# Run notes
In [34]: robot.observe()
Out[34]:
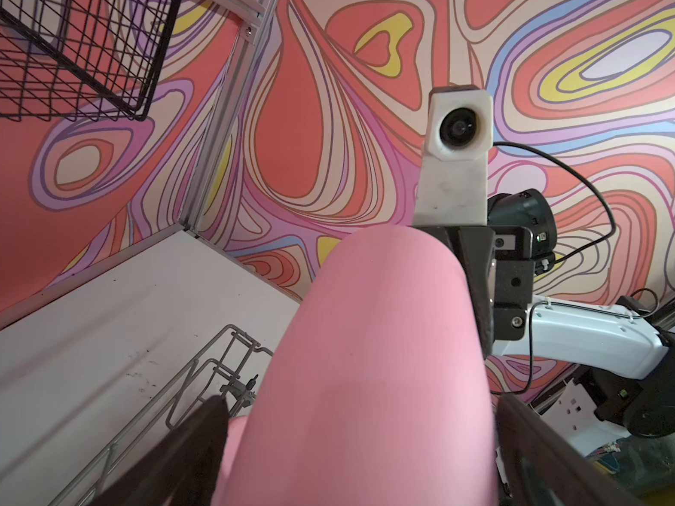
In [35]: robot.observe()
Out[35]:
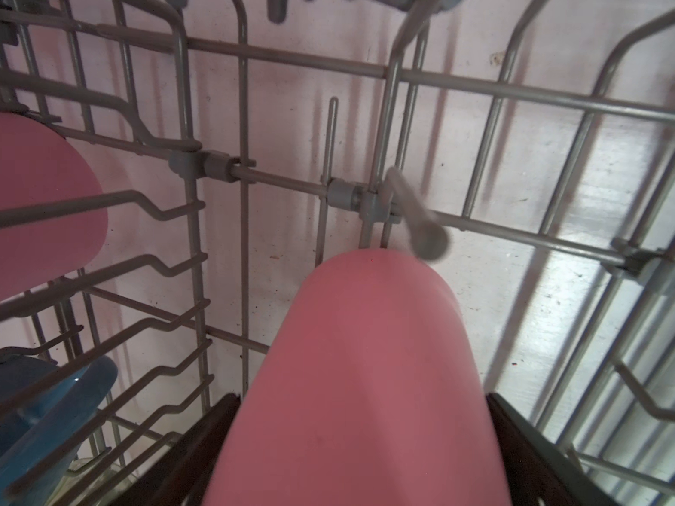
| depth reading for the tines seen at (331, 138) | 11 centimeters. |
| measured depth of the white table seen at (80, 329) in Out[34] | 45 centimeters. |
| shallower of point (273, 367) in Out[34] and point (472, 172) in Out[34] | Point (273, 367) in Out[34]. |
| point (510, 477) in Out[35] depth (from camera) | 8 centimeters. |
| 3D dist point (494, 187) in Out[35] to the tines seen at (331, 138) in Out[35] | 8 centimeters. |
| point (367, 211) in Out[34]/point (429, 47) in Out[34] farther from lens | Point (367, 211) in Out[34]. |
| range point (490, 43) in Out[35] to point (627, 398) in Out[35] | 18 centimeters. |
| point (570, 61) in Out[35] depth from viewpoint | 10 centimeters. |
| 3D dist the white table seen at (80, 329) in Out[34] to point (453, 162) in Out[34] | 54 centimeters. |
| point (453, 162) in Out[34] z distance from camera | 17 centimeters. |
